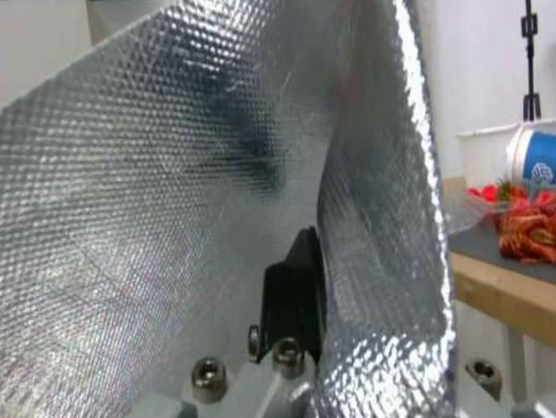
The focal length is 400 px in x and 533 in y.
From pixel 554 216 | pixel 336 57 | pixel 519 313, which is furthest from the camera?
pixel 554 216

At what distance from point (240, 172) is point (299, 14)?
0.04m

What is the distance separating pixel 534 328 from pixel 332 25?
0.773 ft

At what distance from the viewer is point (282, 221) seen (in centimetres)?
15.2

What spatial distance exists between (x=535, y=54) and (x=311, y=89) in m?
1.14

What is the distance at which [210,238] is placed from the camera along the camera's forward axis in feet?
0.49

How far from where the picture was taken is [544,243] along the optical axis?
1.117 feet

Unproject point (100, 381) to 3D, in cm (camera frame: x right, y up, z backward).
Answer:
(-6.2, -4.6, -14.0)

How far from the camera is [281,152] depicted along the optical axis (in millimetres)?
144

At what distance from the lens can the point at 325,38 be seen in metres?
0.13

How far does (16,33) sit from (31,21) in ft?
0.42

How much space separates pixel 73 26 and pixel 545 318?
12.111 ft

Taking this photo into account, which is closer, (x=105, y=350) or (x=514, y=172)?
(x=105, y=350)

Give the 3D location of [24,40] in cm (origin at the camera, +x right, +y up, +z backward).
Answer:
(-193.6, 96.4, -317.3)

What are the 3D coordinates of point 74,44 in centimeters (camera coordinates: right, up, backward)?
(-159.9, 96.7, -325.9)

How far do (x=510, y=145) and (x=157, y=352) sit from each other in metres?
0.64

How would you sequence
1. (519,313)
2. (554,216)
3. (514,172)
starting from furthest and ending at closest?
(514,172) > (554,216) > (519,313)

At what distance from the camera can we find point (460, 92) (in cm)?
134.6

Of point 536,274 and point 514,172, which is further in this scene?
point 514,172

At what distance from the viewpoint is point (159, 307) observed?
0.15 meters

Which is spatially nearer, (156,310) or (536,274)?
(156,310)

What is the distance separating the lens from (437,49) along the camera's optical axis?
1439 millimetres

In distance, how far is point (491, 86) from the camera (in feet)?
3.94
